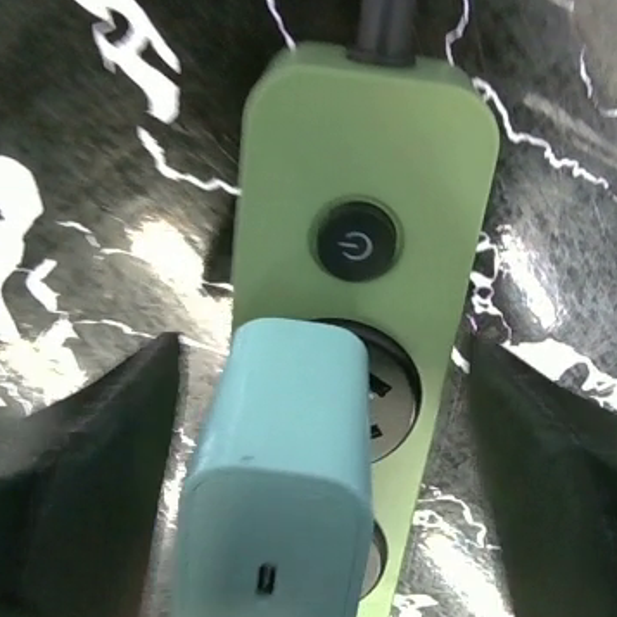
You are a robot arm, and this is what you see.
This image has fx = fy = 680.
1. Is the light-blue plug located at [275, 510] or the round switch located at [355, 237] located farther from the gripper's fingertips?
the light-blue plug
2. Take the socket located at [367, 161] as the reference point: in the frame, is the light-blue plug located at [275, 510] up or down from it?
down
